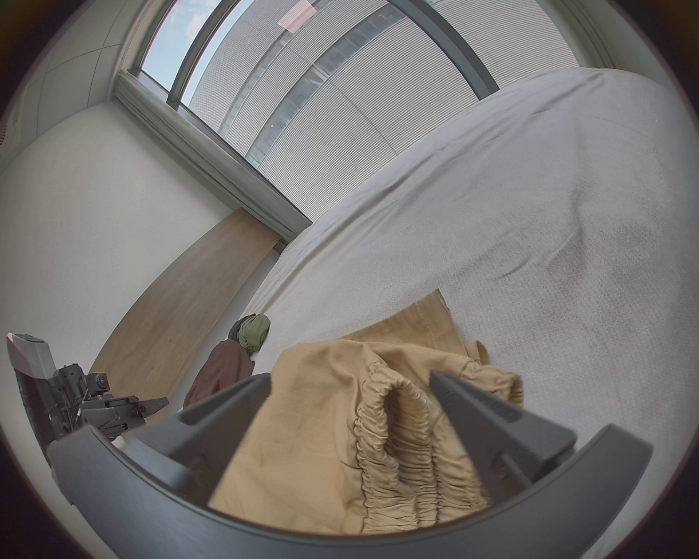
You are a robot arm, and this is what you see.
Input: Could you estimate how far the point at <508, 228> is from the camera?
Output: 13.5cm
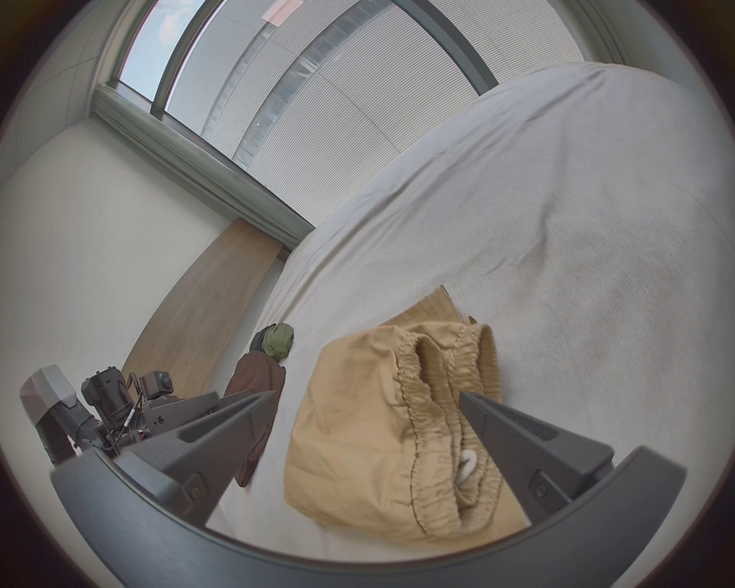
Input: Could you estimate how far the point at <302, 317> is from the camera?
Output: 53.1cm
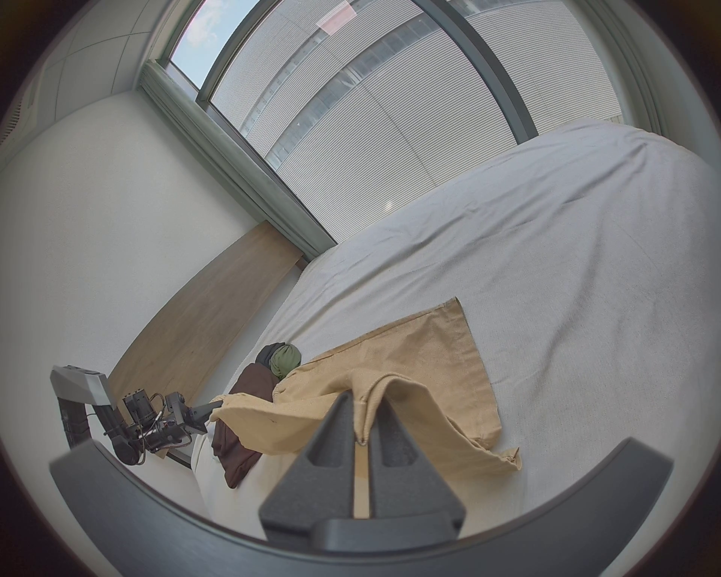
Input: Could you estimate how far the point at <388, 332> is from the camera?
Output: 36.6cm
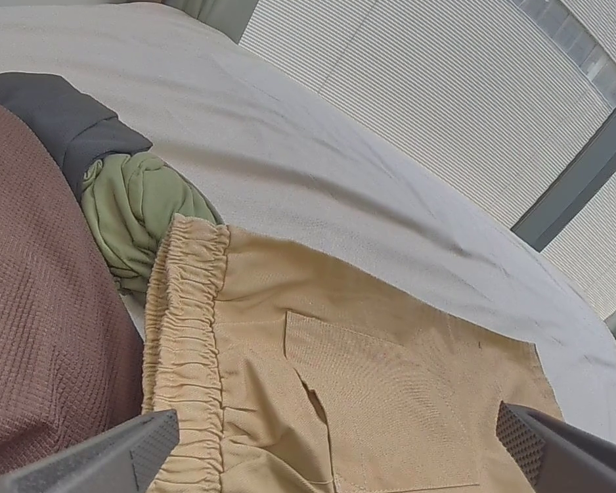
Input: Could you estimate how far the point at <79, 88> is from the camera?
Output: 31.7cm
